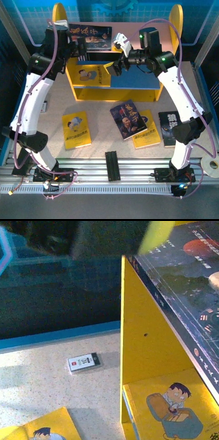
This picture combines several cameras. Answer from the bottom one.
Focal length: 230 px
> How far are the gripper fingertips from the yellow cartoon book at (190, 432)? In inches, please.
11.5in away.
